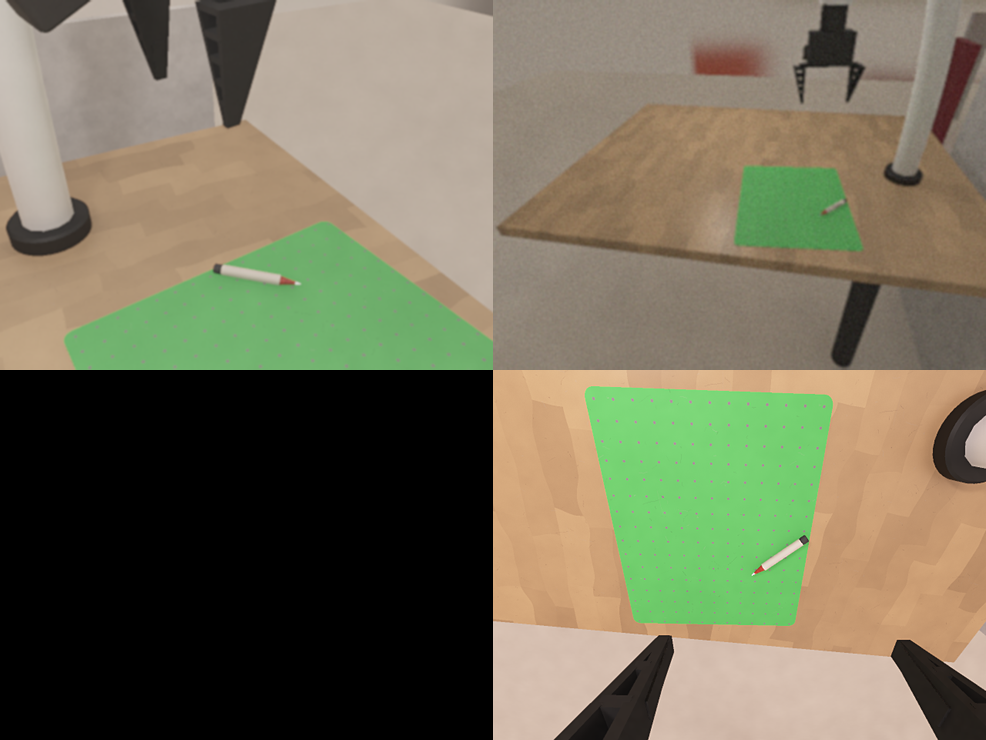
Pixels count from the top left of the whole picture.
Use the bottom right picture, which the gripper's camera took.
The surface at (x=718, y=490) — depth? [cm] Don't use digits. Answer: Twenty-nine centimetres
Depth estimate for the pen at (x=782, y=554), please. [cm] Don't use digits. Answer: Thirty-one centimetres
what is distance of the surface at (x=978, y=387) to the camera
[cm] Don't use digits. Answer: Twenty-four centimetres
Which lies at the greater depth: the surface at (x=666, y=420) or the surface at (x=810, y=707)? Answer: The surface at (x=810, y=707)
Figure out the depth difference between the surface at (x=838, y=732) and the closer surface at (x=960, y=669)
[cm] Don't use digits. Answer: Thirty-eight centimetres
